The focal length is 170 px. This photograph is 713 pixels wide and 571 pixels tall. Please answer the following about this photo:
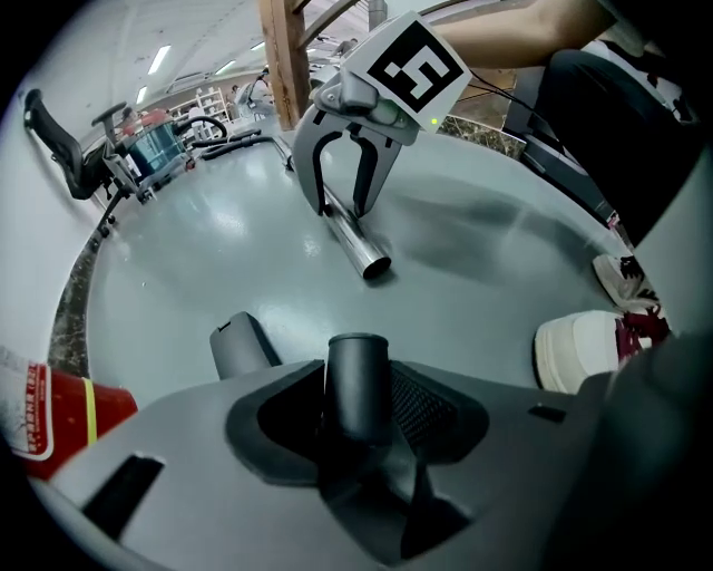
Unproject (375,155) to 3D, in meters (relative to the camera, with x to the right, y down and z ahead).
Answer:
(0.020, -0.133, 0.151)

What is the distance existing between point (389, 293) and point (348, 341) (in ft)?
0.24

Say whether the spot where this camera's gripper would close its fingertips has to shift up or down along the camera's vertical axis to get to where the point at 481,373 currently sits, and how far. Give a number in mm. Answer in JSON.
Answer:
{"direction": "down", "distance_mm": 23}

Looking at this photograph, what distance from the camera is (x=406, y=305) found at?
0.490ft

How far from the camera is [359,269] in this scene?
16.0 centimetres

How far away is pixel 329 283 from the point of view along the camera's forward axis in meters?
0.16

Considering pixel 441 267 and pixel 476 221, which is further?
pixel 476 221

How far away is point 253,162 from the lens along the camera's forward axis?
1.393 ft

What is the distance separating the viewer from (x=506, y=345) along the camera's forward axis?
0.12 meters

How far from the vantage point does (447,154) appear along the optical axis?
41.0 cm

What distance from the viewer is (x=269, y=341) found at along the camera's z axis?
0.430 feet

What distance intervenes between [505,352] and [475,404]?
0.13 m

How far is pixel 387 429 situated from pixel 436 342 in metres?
0.08

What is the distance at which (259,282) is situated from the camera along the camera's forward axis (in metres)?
0.17

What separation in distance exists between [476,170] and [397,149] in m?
0.39

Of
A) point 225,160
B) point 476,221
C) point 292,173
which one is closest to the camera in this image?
point 476,221

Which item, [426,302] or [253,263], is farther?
[253,263]

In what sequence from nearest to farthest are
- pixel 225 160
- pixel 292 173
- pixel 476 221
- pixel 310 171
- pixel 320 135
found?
pixel 320 135 < pixel 310 171 < pixel 476 221 < pixel 292 173 < pixel 225 160

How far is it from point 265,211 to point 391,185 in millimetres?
221

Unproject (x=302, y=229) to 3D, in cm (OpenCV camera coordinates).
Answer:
(-7.2, -7.0, 21.1)

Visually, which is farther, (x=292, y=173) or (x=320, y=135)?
(x=292, y=173)

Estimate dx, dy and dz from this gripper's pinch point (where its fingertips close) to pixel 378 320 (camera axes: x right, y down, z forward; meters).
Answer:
(0.010, -0.020, 0.032)

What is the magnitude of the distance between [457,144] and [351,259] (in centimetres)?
77.8

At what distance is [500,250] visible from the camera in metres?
0.19

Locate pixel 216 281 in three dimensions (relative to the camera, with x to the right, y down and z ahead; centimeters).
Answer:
(-16.8, -0.1, 16.7)

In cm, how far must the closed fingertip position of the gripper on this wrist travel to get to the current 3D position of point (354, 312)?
4.6

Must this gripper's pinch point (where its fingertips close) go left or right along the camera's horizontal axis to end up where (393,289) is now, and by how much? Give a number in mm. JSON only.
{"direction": "right", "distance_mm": 27}
